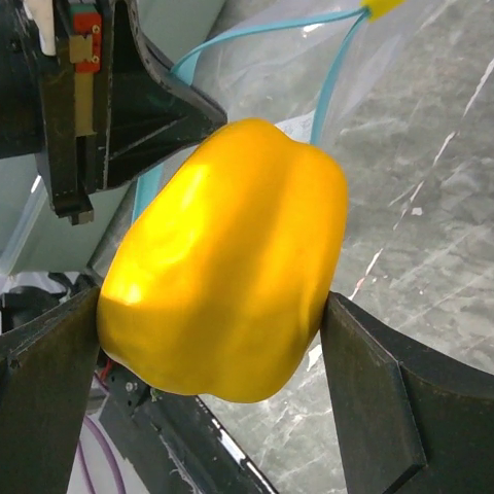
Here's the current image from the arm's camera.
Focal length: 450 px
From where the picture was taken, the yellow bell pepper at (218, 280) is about 12 centimeters away.
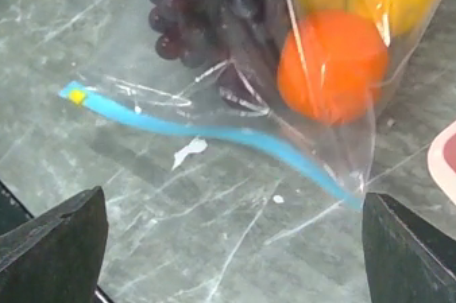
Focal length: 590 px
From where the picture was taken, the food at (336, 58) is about 36 centimeters away.
